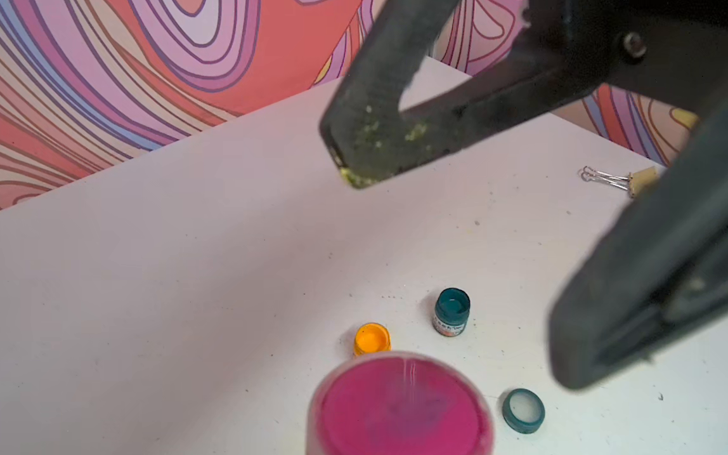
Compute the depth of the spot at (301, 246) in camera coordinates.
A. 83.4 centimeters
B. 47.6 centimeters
B
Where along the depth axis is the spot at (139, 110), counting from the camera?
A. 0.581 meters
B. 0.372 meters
A
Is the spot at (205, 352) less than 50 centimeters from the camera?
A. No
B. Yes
B
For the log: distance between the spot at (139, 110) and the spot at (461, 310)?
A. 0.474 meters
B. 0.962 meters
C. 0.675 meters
A
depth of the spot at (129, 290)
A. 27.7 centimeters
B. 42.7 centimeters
B
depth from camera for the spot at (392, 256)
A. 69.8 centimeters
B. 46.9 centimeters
B
